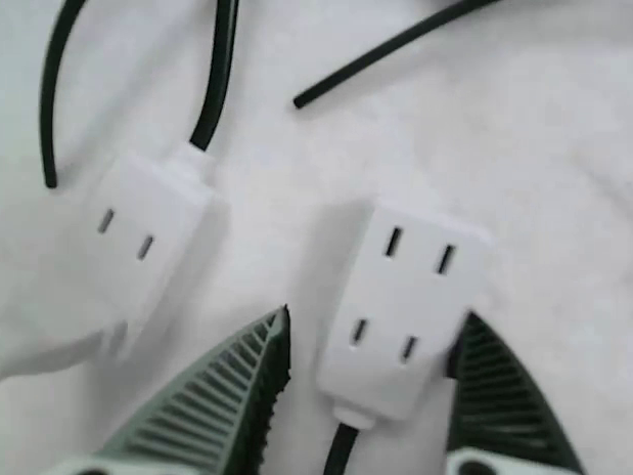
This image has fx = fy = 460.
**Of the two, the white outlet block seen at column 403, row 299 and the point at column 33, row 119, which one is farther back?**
The point at column 33, row 119.

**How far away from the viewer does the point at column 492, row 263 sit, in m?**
0.124 m.

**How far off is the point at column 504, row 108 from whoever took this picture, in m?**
0.122 m.

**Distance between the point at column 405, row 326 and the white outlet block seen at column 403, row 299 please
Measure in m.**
0.007 m.

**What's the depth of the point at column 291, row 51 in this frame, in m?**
0.132 m.

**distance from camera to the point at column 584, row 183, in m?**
0.119 m.

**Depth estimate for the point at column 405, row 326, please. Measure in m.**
0.115 m.

